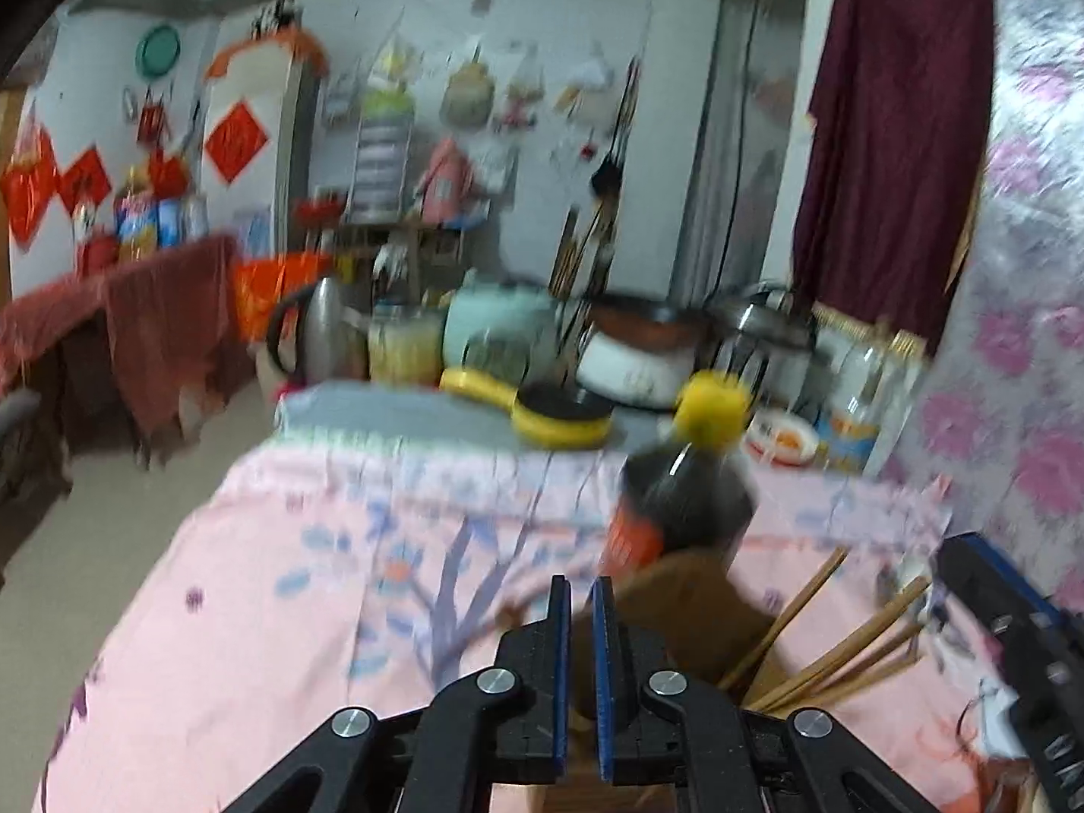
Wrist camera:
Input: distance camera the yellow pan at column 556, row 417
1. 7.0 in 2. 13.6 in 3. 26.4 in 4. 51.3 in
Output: 3
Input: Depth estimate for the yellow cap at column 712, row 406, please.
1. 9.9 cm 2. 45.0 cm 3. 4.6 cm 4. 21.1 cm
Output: 4
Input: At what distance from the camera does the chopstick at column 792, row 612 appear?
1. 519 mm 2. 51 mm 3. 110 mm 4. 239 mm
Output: 4
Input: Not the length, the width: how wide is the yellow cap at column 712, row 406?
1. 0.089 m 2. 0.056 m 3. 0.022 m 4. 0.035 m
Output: 4
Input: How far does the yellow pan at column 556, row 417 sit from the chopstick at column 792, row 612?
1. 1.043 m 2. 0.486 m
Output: 2
